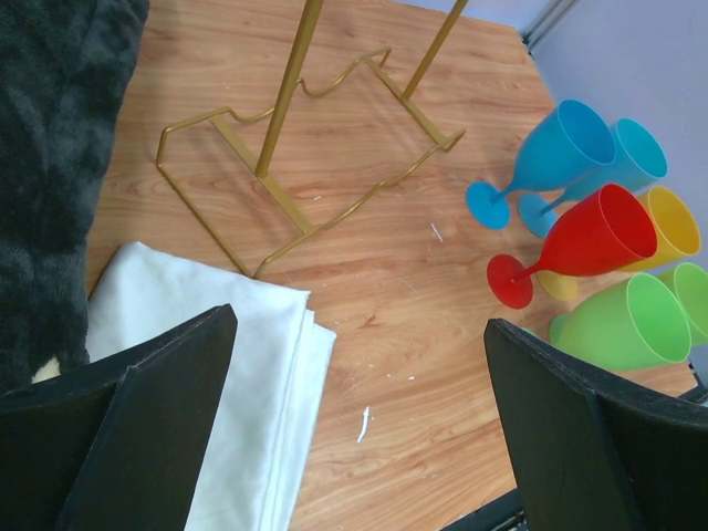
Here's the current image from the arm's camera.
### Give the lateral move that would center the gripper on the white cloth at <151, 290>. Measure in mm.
left 176mm

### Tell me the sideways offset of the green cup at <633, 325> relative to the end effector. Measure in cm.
right 22.8cm

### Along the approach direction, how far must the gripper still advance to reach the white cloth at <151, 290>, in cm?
13.0cm

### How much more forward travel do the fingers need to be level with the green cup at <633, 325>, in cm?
11.9cm

